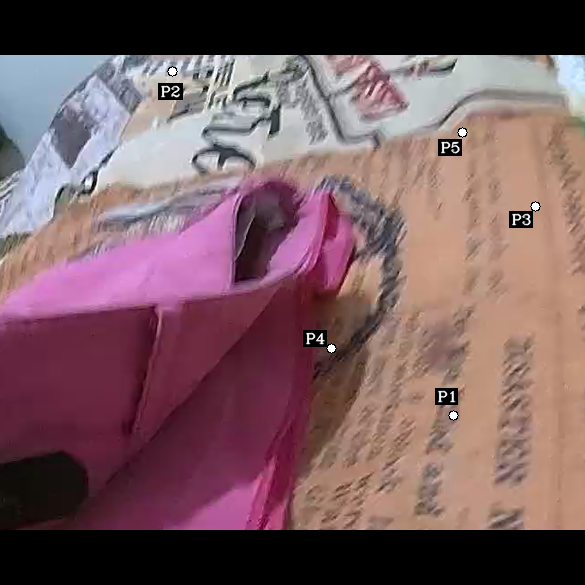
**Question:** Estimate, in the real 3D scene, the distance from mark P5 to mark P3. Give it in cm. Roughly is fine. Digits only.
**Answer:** 8

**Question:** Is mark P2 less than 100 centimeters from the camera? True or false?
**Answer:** True.

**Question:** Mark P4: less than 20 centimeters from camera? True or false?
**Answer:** False.

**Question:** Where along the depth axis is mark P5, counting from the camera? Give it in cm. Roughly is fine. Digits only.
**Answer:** 32

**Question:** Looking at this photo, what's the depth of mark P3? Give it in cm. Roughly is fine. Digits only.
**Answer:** 26

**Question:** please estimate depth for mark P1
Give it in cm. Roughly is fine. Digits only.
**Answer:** 18

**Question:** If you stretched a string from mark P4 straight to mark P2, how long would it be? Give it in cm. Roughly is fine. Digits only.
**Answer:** 58

